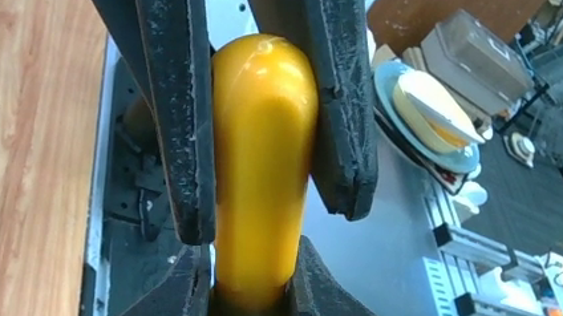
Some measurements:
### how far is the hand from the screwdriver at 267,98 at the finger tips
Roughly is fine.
Approx. 8 cm

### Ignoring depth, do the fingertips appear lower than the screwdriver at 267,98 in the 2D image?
Yes

